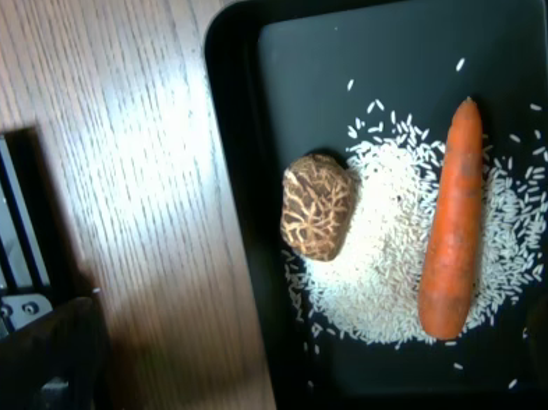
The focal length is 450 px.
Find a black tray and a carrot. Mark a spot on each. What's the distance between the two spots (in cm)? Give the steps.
Black tray: at (501, 10), depth ≈ 23.7 cm
Carrot: at (448, 269), depth ≈ 24.9 cm
Gap across the image ≈ 14.1 cm
Depth gap = 24.9 - 23.7 = 1.2 cm
Straight-line distance = √(gap across the image² + depth gap²) = √(14.1² + 1.2²) = 14.2 cm
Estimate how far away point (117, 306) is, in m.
0.323
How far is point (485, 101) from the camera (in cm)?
24.9
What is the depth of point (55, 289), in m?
0.304
